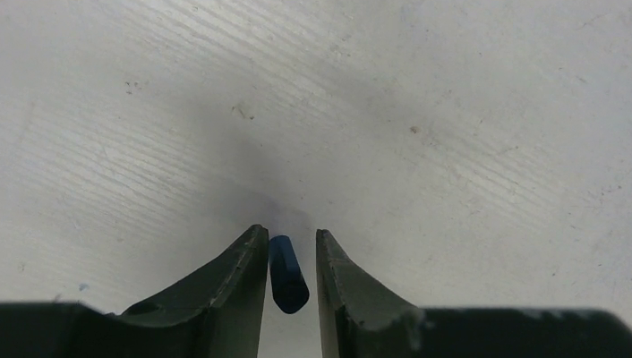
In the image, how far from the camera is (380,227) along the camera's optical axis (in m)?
0.175

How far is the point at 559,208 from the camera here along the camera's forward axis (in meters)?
0.192

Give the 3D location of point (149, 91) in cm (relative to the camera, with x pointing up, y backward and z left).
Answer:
(3.2, -14.3, 6.2)

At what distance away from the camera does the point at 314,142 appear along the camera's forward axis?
0.160 metres

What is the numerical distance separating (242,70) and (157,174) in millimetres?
53

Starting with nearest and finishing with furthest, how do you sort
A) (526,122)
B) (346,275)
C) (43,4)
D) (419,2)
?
(346,275) → (43,4) → (419,2) → (526,122)

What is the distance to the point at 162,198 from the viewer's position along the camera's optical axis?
15.3 centimetres

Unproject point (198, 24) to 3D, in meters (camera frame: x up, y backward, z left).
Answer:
(0.056, -0.141, 0.043)

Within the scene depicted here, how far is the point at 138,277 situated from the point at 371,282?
0.368 ft

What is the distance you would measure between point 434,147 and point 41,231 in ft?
0.541

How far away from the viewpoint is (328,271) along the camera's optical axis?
0.097 meters

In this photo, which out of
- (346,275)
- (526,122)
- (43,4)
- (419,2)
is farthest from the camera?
(526,122)

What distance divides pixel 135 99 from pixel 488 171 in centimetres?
15.3

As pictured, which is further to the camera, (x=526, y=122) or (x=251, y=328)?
(x=526, y=122)

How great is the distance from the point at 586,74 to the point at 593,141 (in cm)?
3.2

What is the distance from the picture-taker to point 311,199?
16.6 centimetres

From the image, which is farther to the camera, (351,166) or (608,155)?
(608,155)

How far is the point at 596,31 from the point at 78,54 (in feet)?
0.693

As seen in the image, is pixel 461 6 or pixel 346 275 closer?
pixel 346 275

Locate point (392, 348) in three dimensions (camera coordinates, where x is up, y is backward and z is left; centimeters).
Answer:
(-1.5, -3.5, -0.7)

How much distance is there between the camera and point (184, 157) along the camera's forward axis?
151mm

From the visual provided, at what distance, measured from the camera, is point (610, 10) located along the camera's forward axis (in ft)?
0.565

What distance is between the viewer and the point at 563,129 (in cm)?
18.2
